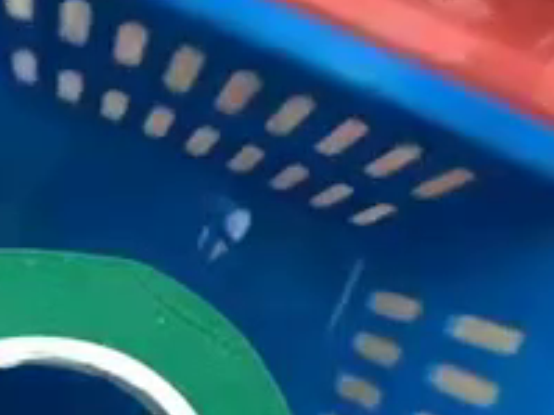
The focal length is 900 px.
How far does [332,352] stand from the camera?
0.560 feet

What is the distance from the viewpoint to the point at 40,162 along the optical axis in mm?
161

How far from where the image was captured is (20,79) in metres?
0.15

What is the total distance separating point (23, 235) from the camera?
15.9cm

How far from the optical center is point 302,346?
17.0 centimetres

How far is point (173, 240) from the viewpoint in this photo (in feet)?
0.54

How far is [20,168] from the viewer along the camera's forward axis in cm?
16.0

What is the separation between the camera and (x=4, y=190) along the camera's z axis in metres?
0.16

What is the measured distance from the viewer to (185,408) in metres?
0.10
